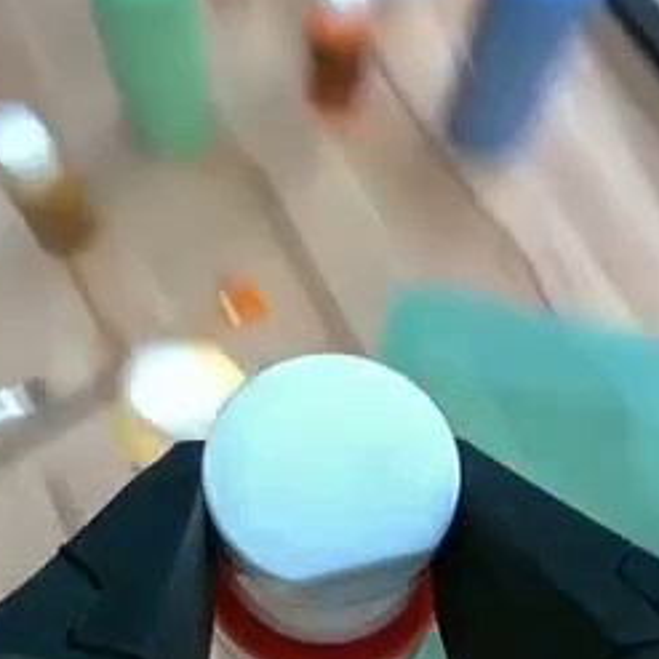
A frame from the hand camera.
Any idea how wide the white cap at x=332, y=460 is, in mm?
roughly 26 millimetres
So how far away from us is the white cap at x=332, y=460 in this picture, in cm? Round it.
roughly 9 centimetres
